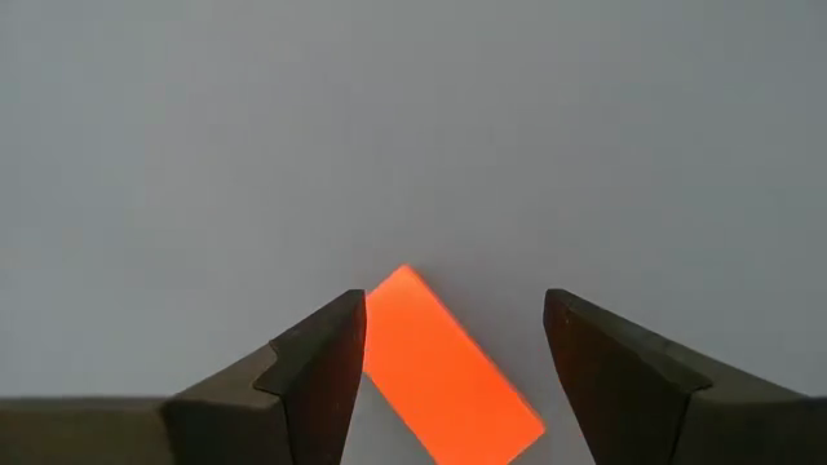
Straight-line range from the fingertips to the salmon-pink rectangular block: 1 inch.
